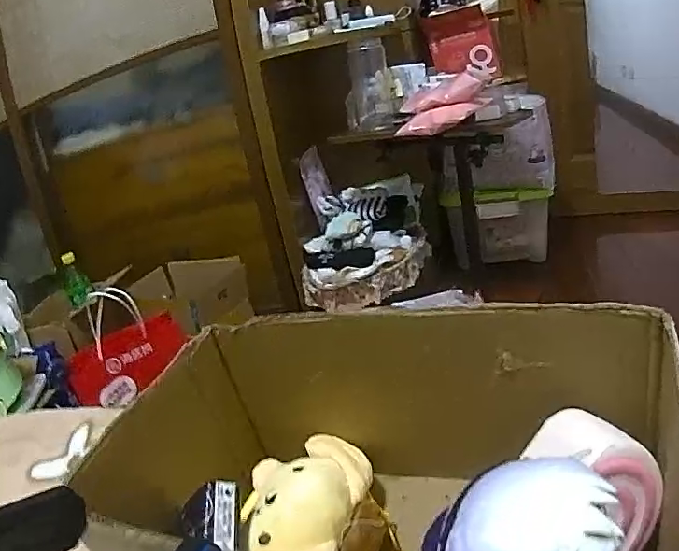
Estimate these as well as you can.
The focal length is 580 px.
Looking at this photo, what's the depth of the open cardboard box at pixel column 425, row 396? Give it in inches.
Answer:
11.3 in
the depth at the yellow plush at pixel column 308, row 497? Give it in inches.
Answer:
10.5 in
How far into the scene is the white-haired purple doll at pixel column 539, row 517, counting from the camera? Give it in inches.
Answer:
6.1 in
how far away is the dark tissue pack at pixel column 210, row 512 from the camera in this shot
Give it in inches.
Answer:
9.8 in
